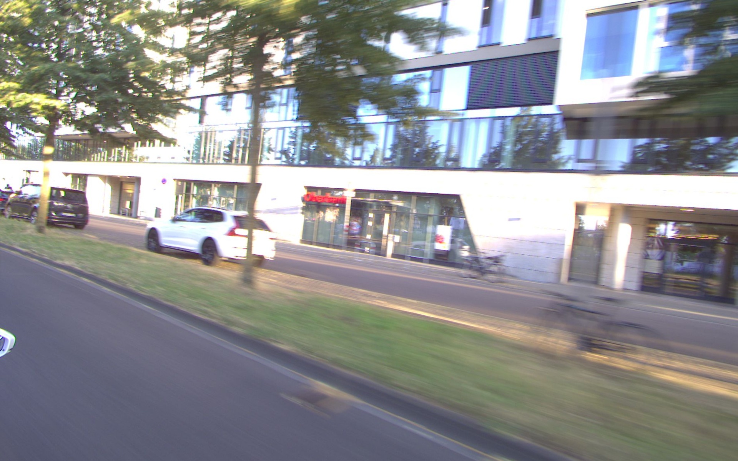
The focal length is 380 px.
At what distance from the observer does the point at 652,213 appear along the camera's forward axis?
1643cm

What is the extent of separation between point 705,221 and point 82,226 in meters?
27.9

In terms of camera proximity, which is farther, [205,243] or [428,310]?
[205,243]

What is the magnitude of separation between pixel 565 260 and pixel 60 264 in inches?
654

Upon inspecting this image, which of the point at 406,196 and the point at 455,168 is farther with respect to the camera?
the point at 406,196

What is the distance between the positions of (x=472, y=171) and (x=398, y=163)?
197 inches

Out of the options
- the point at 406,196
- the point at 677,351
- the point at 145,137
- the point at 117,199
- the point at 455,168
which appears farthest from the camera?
the point at 117,199

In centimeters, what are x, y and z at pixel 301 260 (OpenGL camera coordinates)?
(-282, -77, -1539)

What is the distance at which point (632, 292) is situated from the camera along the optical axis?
1597cm

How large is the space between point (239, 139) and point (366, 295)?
22.5 m

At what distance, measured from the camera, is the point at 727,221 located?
15.2 m

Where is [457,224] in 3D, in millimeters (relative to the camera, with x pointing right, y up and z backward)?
(4326, 795, -18763)

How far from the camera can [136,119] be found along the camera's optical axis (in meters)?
12.5

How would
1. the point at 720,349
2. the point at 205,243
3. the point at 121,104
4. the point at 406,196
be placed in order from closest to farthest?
1. the point at 720,349
2. the point at 205,243
3. the point at 121,104
4. the point at 406,196

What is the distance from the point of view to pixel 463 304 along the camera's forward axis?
9581 mm

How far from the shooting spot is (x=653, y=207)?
15132mm

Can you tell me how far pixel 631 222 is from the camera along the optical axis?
16.8 metres

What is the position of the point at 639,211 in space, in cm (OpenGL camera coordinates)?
(1182, 123, -1668)

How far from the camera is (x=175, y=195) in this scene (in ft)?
101

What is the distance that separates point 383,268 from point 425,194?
5.89 meters

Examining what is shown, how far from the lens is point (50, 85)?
10869mm

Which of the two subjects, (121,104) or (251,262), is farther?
(121,104)

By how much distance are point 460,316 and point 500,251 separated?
10463 mm
